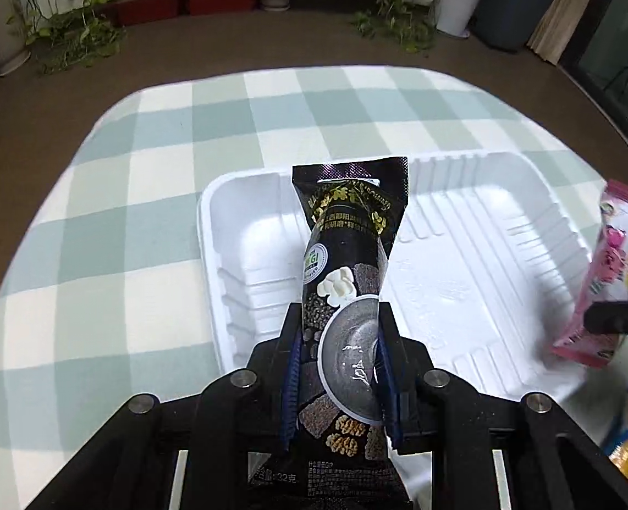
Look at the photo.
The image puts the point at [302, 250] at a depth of 8.5 inches.
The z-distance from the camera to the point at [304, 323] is 4.1 inches.
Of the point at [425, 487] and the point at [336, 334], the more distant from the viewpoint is the point at [425, 487].
